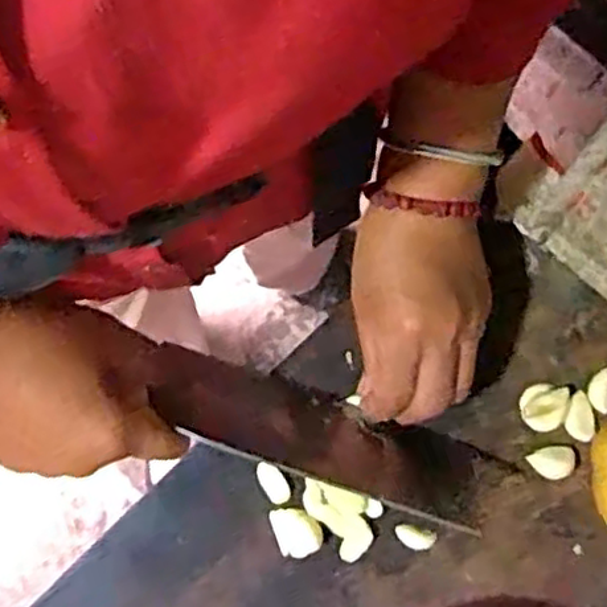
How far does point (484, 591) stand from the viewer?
0.478m

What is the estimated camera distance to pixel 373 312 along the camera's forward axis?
0.427 m

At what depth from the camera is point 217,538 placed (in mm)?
490

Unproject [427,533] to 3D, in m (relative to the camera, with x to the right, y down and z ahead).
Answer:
(0.072, 0.131, 0.485)

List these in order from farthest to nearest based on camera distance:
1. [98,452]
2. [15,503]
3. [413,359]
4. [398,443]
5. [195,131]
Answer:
[15,503] > [398,443] > [413,359] > [98,452] > [195,131]

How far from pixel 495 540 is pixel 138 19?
401mm

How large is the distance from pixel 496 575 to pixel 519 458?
66mm

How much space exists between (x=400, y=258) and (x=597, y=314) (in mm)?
152

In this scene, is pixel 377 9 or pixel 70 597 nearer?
pixel 377 9

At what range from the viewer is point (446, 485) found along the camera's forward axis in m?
0.483

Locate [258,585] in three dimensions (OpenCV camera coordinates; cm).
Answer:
(-2.5, 15.7, 48.4)

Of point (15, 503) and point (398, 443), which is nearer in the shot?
point (398, 443)

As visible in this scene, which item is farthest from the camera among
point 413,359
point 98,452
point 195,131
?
point 413,359

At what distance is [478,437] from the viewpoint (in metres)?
0.497

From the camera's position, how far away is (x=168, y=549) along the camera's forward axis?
49.1 centimetres

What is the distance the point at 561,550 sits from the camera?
482mm

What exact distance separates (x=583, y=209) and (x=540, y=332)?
0.082 m

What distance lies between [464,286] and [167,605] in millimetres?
245

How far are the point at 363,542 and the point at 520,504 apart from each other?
9.5cm

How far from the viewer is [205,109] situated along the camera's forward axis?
203 millimetres

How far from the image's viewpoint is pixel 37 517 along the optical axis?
1269 mm

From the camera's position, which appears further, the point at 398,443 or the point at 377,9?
the point at 398,443

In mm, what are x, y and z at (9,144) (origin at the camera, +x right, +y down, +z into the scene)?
(-65, -35, 181)
